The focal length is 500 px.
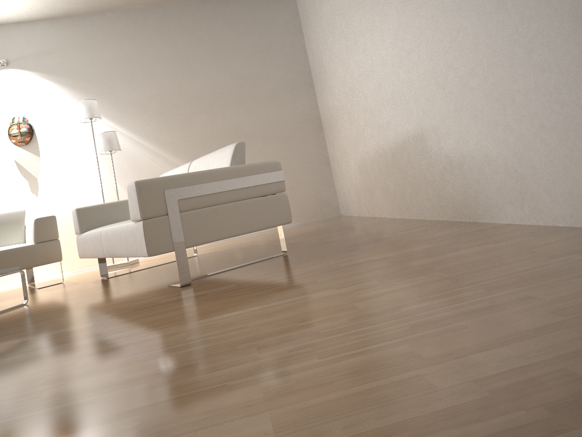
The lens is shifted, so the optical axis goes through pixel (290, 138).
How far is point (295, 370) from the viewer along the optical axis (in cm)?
102

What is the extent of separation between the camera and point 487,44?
2.36m

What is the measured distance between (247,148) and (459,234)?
11.6 ft

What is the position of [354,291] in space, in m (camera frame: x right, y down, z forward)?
(0.21, 0.50, 1.65)

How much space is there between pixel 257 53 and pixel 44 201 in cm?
284

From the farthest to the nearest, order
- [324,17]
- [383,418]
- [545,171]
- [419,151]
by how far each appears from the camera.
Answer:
[324,17] > [419,151] > [545,171] > [383,418]

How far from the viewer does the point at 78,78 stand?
18.1 feet

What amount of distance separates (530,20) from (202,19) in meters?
4.38

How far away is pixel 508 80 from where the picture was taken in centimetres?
225

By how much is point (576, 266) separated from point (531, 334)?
55 centimetres

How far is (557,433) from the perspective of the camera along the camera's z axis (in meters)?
0.62

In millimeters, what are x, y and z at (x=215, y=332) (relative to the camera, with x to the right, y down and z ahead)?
(-222, 571, 1468)

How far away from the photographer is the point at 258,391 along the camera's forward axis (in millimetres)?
946

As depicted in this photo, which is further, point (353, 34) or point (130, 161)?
point (130, 161)

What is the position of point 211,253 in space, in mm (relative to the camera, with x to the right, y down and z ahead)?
(-667, 964, 4187)

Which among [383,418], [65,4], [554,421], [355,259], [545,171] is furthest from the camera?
[65,4]

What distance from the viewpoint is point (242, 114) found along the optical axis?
5.74 meters

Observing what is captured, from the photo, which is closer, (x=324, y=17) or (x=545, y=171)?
(x=545, y=171)

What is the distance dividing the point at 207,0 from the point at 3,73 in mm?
2371

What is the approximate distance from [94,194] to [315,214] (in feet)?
8.01

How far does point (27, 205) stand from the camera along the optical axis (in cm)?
527

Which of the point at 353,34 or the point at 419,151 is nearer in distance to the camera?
the point at 419,151

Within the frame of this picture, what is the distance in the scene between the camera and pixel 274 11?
235 inches
